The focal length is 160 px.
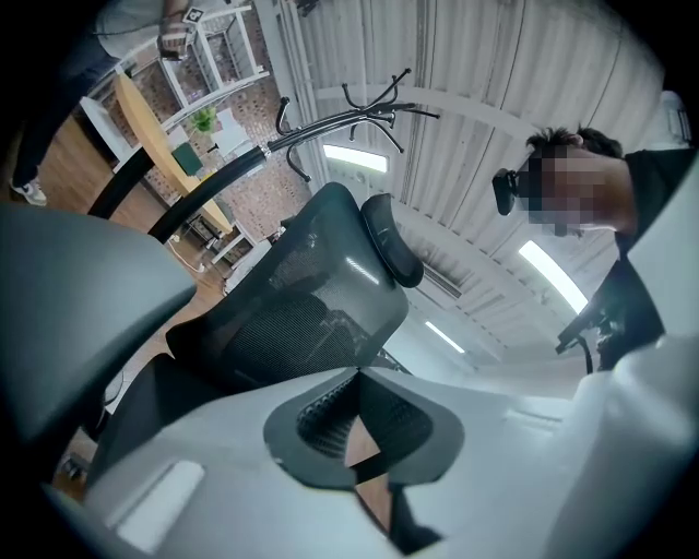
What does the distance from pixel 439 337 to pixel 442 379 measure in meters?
1.141

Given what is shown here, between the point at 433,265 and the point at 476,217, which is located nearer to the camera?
the point at 476,217

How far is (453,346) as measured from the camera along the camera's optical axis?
126.12 inches

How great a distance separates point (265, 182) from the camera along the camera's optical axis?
2.408 meters

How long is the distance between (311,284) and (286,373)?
199mm

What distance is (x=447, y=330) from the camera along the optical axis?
3491mm

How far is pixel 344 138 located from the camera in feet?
6.769

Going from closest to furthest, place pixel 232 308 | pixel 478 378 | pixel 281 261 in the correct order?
pixel 232 308 → pixel 281 261 → pixel 478 378

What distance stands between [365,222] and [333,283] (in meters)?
0.198

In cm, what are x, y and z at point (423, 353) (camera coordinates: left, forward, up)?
(-182.9, 395.0, -186.1)

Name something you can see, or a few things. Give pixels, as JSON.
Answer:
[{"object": "coat rack", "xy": [376, 103]}, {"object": "mesh backrest", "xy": [294, 318]}]

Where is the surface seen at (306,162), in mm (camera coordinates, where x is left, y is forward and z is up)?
(881, 2616, 2257)

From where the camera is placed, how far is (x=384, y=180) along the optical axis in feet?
7.810

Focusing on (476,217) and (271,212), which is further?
(271,212)

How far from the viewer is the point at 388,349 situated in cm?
409.3

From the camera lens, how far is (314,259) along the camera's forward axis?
344 mm

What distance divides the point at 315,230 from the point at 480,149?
78.81 inches

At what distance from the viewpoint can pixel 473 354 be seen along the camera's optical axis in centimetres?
334.4
